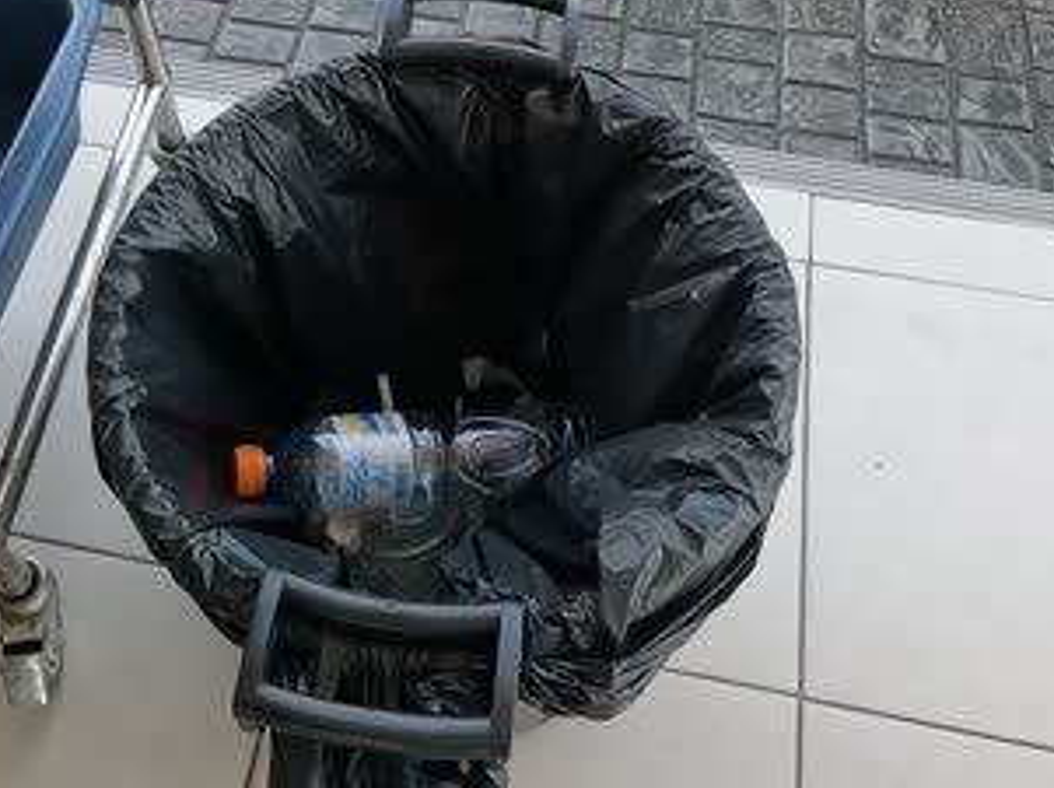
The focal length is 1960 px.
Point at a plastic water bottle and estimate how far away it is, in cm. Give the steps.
Pixel: (393, 474)
Opposite edges: (236, 492), (572, 443)
Apparent size = √((572 - 236)² + (492 - 443)²) = 340 px
True size ≈ 24.6 cm
Depth = focal length × true size / apparent size = 1960 × 24.6 / 340 = 141.8 cm
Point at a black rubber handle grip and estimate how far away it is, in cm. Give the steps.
Pixel: (376, 719)
Opposite edges: (246, 656), (516, 691)
Apparent size = √((516 - 246)² + (691 - 656)²) = 272 px
True size ≈ 15.4 cm
Depth = focal length × true size / apparent size = 1960 × 15.4 / 272 = 111.0 cm
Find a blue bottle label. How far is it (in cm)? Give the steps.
Pixel: (372, 464)
Opposite edges: (369, 509), (376, 415)
Apparent size = √((376 - 369)² + (509 - 415)²) = 94 px
True size ≈ 6.8 cm
Depth = focal length × true size / apparent size = 1960 × 6.8 / 94 = 141.8 cm
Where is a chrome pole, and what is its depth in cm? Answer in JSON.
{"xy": [68, 316], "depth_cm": 150.2}
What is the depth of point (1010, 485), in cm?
158.9
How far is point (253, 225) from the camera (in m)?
1.39
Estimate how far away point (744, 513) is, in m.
1.19
